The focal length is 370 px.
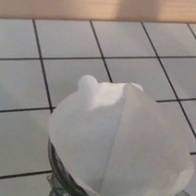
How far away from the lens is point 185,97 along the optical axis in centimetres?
57.8

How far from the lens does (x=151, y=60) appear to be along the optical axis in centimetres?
62.4

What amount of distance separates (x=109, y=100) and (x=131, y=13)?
41.8cm

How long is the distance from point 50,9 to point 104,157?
1.278ft

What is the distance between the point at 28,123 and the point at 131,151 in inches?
8.84

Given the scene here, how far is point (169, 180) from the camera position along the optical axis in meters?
0.26

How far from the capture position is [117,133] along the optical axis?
1.017 ft

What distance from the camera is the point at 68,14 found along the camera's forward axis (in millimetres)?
655

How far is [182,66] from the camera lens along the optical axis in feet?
2.07

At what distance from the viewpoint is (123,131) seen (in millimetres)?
307

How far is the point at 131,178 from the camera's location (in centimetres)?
30.3

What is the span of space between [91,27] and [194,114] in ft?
0.79

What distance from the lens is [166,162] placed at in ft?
0.91

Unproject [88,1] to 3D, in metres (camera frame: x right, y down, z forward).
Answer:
(-0.015, -0.166, 0.645)

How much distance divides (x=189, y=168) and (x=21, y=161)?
250 mm

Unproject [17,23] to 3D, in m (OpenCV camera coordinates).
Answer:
(-0.131, -0.122, 0.625)

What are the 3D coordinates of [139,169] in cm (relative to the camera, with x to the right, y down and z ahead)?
(3.5, 5.9, 29.6)
